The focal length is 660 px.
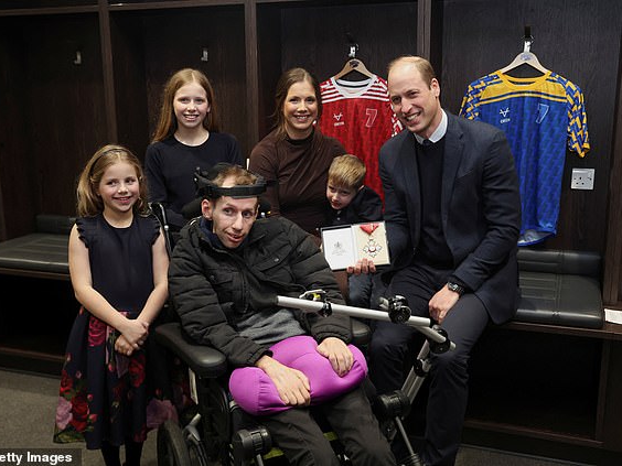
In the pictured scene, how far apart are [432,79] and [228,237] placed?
92 centimetres

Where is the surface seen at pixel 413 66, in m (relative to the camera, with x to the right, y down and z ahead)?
(0.35, -0.57, 2.24)

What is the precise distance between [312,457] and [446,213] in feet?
3.41

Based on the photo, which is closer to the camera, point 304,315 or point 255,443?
point 255,443

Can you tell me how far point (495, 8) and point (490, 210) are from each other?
1.22 metres

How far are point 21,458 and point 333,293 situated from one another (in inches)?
58.1

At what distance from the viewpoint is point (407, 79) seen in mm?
2226

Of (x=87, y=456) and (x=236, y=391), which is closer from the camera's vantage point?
(x=236, y=391)

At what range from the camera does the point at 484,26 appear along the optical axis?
305 cm

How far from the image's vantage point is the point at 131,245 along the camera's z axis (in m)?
2.30

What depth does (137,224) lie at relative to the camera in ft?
7.67

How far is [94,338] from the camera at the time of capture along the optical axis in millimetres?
2231

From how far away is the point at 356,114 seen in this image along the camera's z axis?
3.21 m

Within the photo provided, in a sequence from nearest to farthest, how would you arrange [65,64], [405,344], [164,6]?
[405,344]
[164,6]
[65,64]

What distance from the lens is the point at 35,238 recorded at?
369 centimetres

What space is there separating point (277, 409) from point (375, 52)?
213cm

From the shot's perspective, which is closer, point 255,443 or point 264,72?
point 255,443

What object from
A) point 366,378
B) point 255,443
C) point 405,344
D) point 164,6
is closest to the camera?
point 255,443

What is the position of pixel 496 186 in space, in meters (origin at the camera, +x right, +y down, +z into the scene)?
(0.65, -0.16, 2.28)

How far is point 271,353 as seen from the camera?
6.15 ft

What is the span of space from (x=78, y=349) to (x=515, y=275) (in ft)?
5.11

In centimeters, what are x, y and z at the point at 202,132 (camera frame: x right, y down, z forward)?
(-46, -42, 278)

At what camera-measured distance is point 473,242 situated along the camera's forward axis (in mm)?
2336
